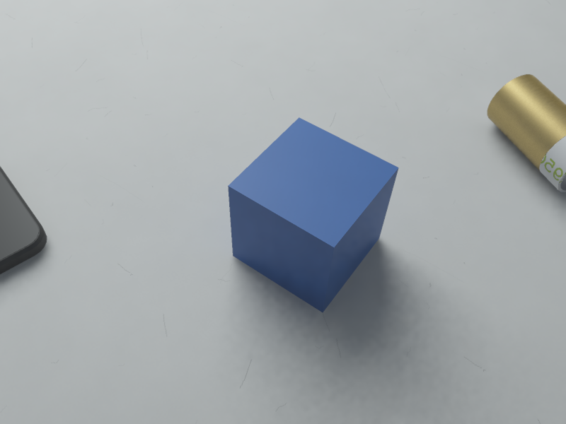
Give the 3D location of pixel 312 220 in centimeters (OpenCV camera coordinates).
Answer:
(1.2, 0.3, 22.9)

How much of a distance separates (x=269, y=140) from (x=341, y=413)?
0.517 ft

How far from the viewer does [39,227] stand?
0.277 m

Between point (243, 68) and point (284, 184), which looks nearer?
point (284, 184)

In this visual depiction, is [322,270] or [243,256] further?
[243,256]

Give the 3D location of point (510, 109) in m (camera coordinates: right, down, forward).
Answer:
(0.124, -0.056, 0.315)

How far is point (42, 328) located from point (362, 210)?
0.148 m

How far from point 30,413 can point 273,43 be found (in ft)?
0.869

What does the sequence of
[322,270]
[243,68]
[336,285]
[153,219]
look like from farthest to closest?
1. [243,68]
2. [153,219]
3. [336,285]
4. [322,270]

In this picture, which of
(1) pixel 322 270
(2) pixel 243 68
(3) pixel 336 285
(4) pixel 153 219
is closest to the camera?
(1) pixel 322 270

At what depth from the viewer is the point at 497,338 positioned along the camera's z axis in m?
0.257

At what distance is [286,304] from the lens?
10.39 inches

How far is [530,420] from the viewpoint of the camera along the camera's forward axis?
234 millimetres

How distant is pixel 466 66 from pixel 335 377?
0.233 m

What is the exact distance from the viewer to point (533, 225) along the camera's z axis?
297 millimetres

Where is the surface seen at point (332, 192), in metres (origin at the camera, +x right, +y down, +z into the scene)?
(0.021, -0.008, 0.238)

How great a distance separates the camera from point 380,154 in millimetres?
325

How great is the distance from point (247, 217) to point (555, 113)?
0.175 metres

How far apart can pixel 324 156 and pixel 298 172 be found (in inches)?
0.58

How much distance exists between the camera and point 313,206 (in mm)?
233

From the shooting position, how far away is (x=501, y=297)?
270mm
